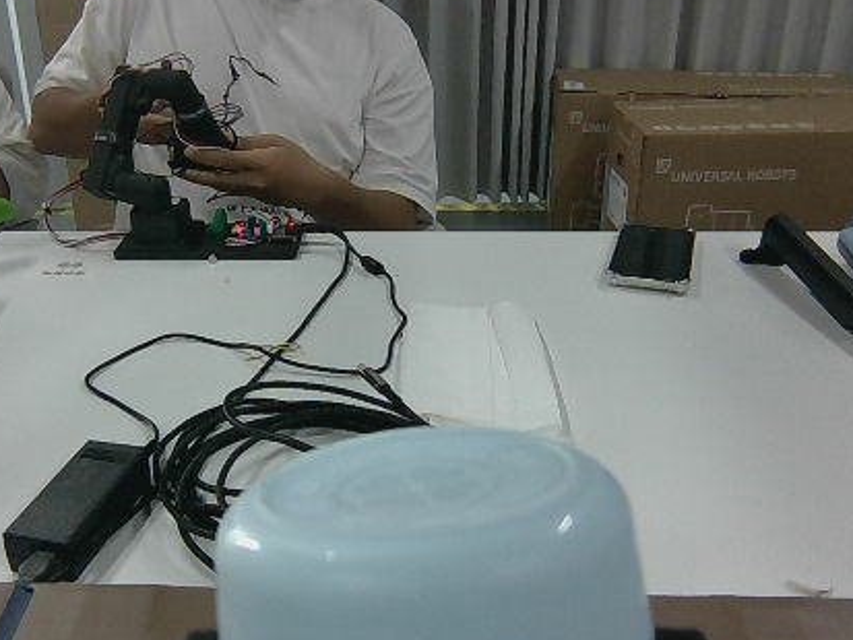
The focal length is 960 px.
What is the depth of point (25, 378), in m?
0.799
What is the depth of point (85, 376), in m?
0.801
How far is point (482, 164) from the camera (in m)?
3.315
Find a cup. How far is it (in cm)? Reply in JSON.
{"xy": [436, 634], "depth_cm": 10.9}
